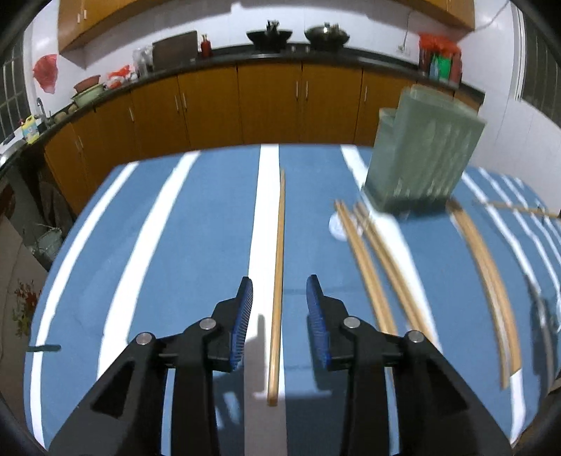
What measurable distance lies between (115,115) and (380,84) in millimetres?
1866

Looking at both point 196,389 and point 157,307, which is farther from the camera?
point 157,307

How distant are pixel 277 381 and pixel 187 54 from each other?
2028 millimetres

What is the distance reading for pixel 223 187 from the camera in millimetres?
270

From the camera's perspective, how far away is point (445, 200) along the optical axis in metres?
0.237

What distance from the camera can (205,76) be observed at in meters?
1.020

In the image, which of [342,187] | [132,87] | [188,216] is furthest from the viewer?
[132,87]

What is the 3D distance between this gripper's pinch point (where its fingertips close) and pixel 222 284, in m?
0.070

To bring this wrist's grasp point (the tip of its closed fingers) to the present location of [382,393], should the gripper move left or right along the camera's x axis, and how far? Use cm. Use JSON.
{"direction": "right", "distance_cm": 2.9}

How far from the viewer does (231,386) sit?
12.0 cm

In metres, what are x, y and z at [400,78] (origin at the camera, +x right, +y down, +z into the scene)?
(0.801, -0.987, 1.013)

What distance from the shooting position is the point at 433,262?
0.187 meters

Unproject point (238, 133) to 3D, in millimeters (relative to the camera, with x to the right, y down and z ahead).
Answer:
(-275, -630, 1331)

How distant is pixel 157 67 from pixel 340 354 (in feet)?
6.968

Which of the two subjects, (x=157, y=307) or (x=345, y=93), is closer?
(x=157, y=307)

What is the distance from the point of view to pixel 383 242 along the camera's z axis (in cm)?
20.3

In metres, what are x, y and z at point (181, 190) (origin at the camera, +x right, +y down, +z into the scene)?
(-0.131, -0.050, 0.267)

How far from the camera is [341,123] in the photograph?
1297 mm

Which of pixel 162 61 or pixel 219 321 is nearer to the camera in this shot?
pixel 219 321

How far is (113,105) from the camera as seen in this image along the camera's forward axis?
3.337 ft

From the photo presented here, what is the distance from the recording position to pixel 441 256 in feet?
0.631

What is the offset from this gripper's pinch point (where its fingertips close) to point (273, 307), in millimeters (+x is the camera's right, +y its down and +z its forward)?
(-5, 29, 34)

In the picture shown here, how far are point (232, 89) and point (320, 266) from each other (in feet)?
4.292

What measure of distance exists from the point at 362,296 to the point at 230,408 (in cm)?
13.8

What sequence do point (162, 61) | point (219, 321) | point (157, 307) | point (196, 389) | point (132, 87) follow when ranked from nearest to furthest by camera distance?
point (196, 389), point (219, 321), point (157, 307), point (132, 87), point (162, 61)

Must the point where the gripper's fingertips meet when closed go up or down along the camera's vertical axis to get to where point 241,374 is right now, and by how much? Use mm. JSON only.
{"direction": "down", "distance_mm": 70}

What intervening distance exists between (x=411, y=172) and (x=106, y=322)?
0.343 meters
